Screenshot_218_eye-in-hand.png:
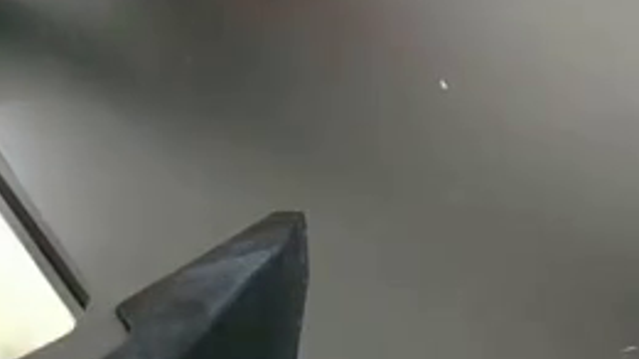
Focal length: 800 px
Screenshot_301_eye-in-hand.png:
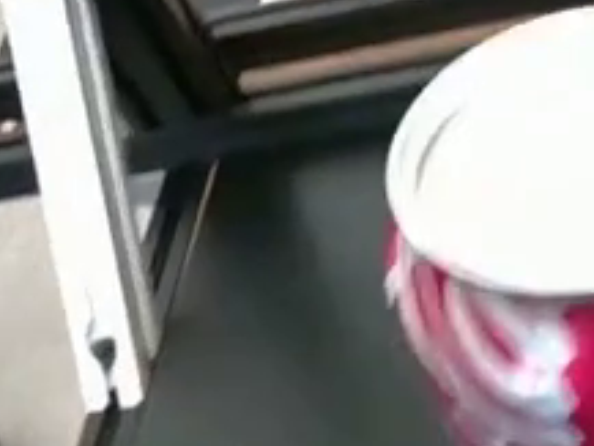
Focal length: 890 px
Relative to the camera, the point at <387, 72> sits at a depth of 336 mm.
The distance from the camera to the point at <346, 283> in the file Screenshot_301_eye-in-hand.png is 294 mm.
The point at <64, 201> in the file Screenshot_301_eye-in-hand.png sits 302 mm from the camera.
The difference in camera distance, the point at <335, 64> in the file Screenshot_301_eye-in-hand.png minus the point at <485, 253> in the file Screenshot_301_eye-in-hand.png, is 247 mm.
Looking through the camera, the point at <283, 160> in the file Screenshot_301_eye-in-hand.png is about 353 mm away.
